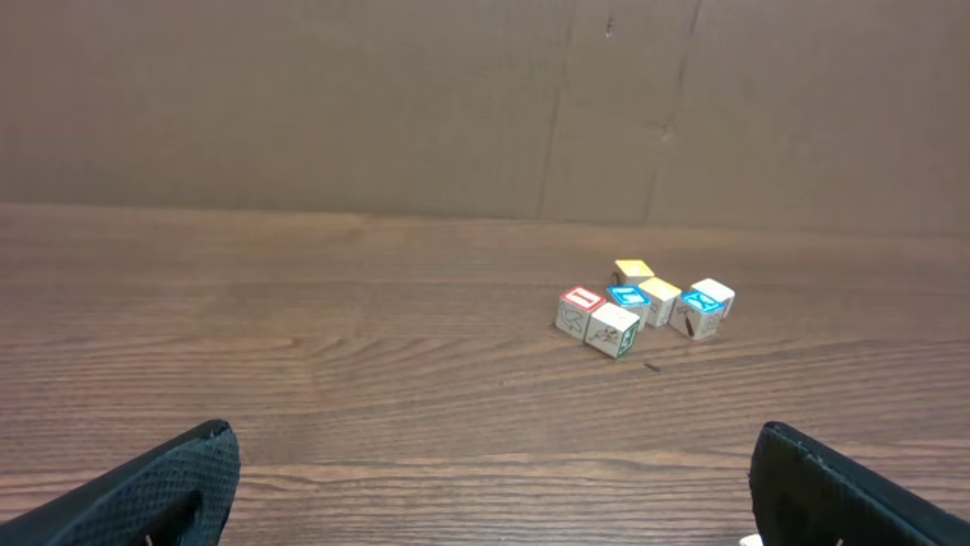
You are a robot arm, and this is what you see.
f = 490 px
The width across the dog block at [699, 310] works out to 40 mm.
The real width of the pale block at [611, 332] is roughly 39 mm.
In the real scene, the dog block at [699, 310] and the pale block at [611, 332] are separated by 91 mm, point to point.
